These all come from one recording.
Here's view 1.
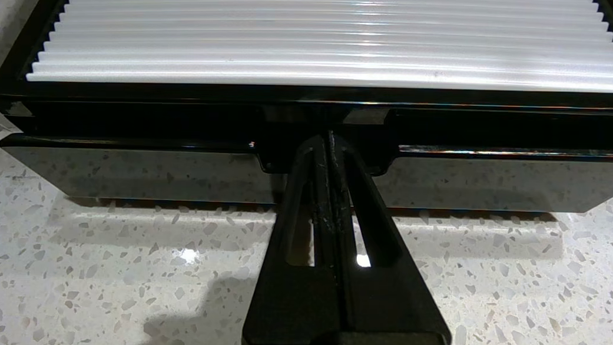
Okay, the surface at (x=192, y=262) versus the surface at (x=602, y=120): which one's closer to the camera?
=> the surface at (x=602, y=120)
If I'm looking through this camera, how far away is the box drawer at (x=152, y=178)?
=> 14.1 cm
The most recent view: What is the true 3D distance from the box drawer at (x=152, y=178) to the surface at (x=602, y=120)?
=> 15.0 cm
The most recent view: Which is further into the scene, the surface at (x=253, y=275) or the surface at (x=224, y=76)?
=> the surface at (x=253, y=275)
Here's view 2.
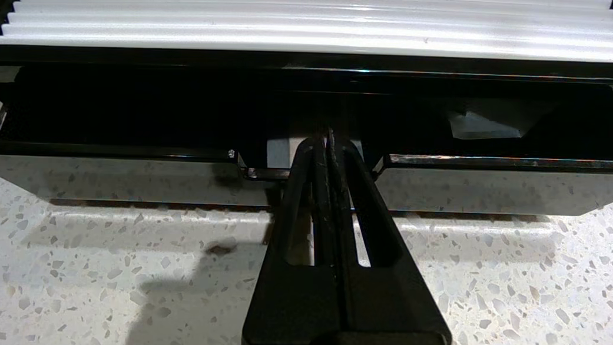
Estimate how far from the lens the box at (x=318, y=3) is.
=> 11.9 cm
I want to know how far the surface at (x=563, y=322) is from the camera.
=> 14.7 cm
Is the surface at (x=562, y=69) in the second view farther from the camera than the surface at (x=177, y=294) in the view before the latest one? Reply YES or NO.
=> NO
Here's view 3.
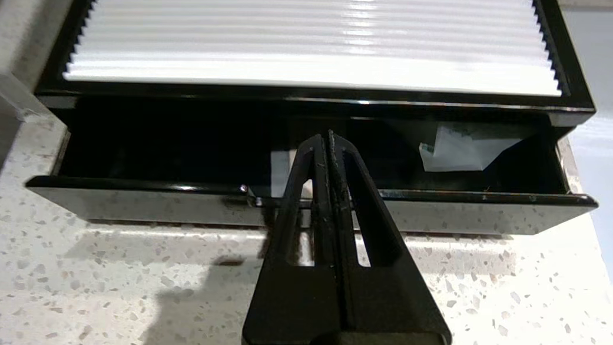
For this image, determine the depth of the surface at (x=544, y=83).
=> 15.0 cm
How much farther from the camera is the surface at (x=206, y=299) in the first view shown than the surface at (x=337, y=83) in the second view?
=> 3.7 cm
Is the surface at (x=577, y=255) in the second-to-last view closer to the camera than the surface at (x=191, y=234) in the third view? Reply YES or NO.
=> YES
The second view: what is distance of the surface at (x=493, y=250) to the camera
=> 15.8 cm
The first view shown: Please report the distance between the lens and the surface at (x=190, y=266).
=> 15.7 cm
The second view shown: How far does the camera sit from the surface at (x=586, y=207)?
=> 14.6 cm
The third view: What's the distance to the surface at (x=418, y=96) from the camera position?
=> 14.5 cm
